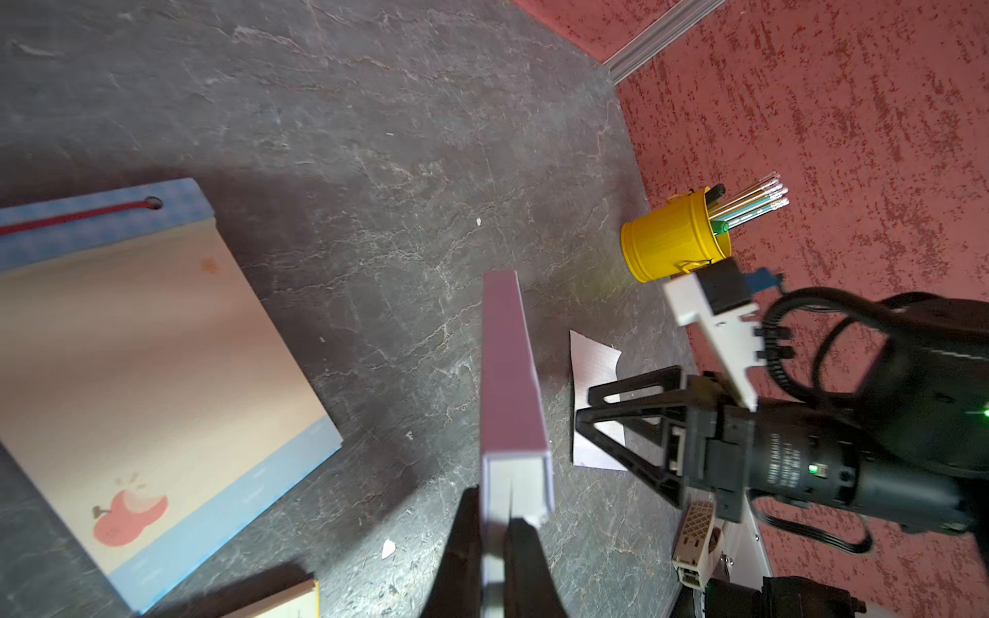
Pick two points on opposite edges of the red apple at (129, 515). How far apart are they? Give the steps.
Actual size ≈ 1.6 cm
Edges: (114, 497), (142, 530)
Size in pixels = √((142 - 114)² + (530 - 497)²) = 43 px
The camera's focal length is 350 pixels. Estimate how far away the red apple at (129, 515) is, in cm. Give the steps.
Depth = focal length × actual size / size in pixels = 350 × 1.6 / 43 = 13.0 cm
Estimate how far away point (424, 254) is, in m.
0.27
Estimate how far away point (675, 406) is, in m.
0.22
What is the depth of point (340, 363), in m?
0.21
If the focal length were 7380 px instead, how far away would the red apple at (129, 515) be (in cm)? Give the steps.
Depth = focal length × actual size / size in pixels = 7380 × 1.6 / 43 = 274.6 cm
